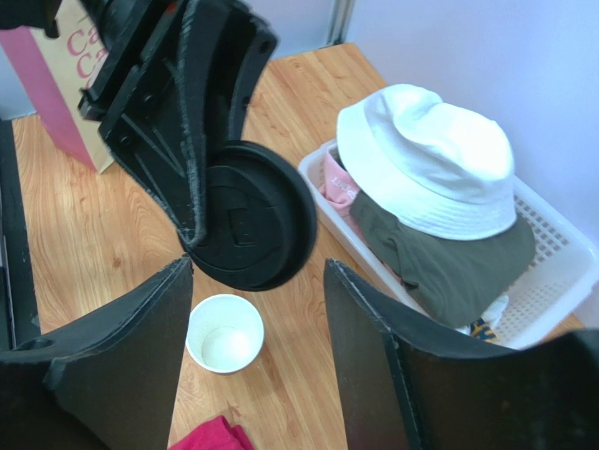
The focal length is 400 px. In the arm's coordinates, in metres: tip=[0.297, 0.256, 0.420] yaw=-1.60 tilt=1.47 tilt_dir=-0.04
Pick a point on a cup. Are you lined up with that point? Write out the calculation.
Cup: pixel (224, 332)
Going straight down, the gripper lands at: (230, 422)
Error right in the image ~ -0.012 m
Error up in the image ~ 0.096 m
Image right, in the arm's axes = (cos(yaw), sin(yaw)) = (cos(-1.60), sin(-1.60)) = (-0.029, -1.000)
Image up, in the arm's axes = (-sin(yaw), cos(yaw)) = (1.000, -0.029)
Move = error right * image right + error up * image up = -0.012 * (-0.029, -1.000) + 0.096 * (1.000, -0.029) = (0.096, 0.009) m
Goal = tip + move = (0.297, 0.256) + (0.096, 0.009) = (0.393, 0.265) m
Distance to move = sqrt(0.096**2 + 0.009**2) = 0.096 m
Lined up (within 0.02 m)? 0.096 >= 0.02, so no
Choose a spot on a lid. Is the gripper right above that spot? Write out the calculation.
Lid: pixel (254, 221)
Going straight down, the gripper lands at: (230, 422)
Error right in the image ~ 0.002 m
Error up in the image ~ 0.048 m
Image right, in the arm's axes = (cos(yaw), sin(yaw)) = (cos(-1.60), sin(-1.60)) = (-0.029, -1.000)
Image up, in the arm's axes = (-sin(yaw), cos(yaw)) = (1.000, -0.029)
Move = error right * image right + error up * image up = 0.002 * (-0.029, -1.000) + 0.048 * (1.000, -0.029) = (0.048, -0.003) m
Goal = tip + move = (0.297, 0.256) + (0.048, -0.003) = (0.345, 0.253) m
Distance to move = sqrt(0.048**2 + (-0.003)**2) = 0.048 m
Lined up (within 0.02 m)? 0.048 >= 0.02, so no
